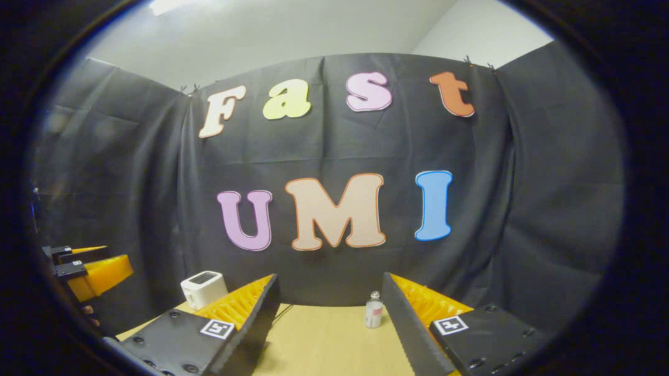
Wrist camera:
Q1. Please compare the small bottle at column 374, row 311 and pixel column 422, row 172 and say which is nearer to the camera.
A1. The small bottle at column 374, row 311

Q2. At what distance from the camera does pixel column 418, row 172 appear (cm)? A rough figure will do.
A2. 73 centimeters

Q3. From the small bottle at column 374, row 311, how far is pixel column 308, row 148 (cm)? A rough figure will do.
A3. 74 centimeters

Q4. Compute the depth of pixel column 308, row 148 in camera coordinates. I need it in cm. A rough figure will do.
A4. 78 centimeters

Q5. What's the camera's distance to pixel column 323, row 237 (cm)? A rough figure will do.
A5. 76 centimeters

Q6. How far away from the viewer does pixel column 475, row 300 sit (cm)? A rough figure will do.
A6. 68 centimeters

